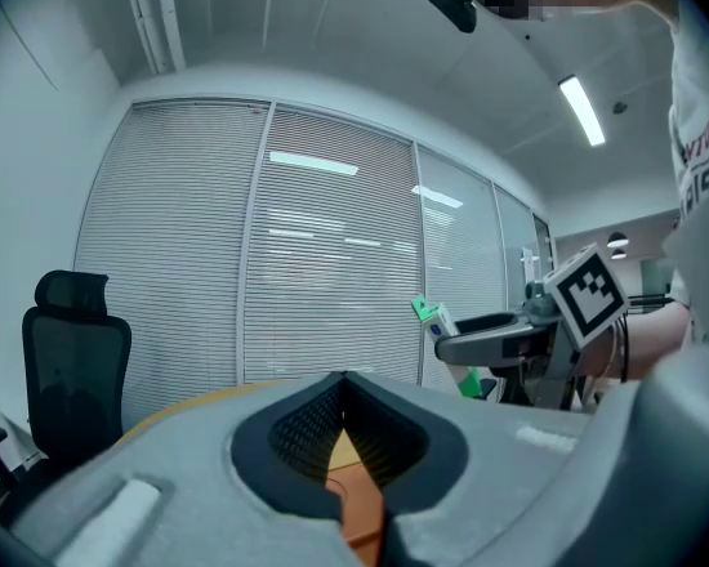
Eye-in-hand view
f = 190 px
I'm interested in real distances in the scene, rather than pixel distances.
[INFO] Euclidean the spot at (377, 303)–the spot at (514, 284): 1.72 meters
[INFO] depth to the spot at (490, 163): 1.83 meters
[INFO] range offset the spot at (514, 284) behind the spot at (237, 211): 0.89 meters
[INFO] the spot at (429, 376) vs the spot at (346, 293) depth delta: 0.18 meters
